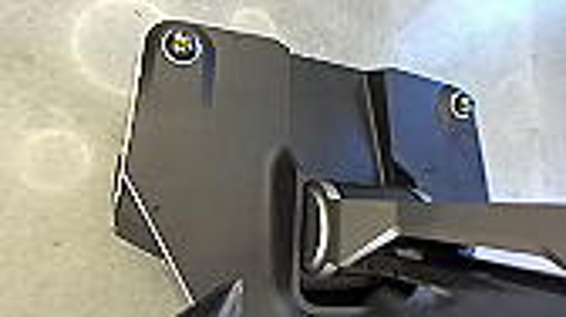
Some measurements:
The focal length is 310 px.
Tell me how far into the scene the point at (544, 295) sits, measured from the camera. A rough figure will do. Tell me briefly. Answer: About 21 centimeters.
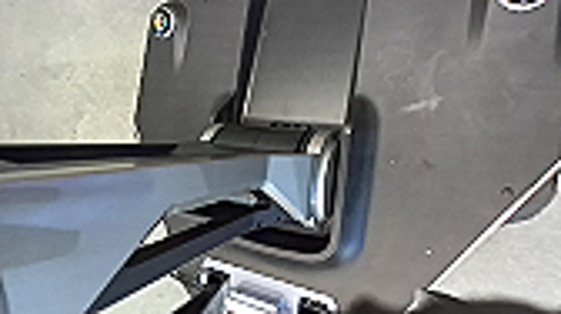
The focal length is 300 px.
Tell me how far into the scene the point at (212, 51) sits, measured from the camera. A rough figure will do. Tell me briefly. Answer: About 52 centimeters.
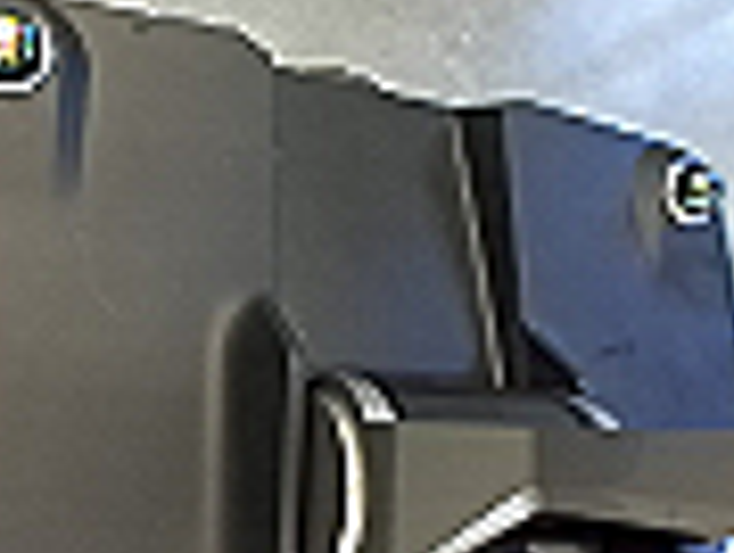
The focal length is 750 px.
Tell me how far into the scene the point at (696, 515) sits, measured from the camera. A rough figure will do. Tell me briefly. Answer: About 28 centimeters.
